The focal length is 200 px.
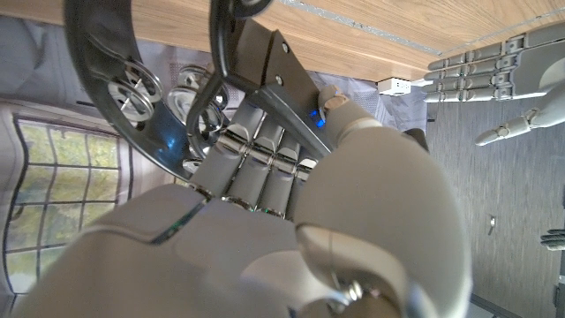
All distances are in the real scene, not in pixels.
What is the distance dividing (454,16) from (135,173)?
0.790 m

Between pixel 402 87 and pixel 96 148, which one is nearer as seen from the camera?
pixel 96 148

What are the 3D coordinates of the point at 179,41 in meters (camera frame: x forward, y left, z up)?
(0.478, 0.259, 0.281)

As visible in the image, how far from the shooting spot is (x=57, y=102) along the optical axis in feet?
1.341

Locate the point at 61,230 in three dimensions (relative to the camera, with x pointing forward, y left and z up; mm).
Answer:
(370, 425, -114)

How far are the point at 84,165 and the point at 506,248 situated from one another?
2.337 m

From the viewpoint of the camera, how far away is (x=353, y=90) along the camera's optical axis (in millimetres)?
825

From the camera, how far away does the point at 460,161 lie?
5.260ft

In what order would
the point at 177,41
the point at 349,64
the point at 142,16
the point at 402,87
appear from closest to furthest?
the point at 142,16 < the point at 177,41 < the point at 349,64 < the point at 402,87

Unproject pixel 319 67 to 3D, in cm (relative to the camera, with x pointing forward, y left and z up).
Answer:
(67.9, -11.5, 31.5)

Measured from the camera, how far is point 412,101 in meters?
0.972

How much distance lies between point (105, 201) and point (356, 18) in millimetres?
649

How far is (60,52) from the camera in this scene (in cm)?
41.0

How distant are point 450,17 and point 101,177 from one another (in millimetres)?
836

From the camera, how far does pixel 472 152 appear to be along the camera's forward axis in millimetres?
1532

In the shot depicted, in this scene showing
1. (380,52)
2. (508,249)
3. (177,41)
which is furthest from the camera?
(508,249)

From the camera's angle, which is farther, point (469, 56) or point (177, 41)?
point (177, 41)

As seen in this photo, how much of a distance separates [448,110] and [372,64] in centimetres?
143.6

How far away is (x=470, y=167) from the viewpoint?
154.8 cm

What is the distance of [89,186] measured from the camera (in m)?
0.413

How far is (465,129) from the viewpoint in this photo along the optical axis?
155.9 centimetres

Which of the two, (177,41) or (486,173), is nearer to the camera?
(177,41)

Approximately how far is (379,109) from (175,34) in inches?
31.37
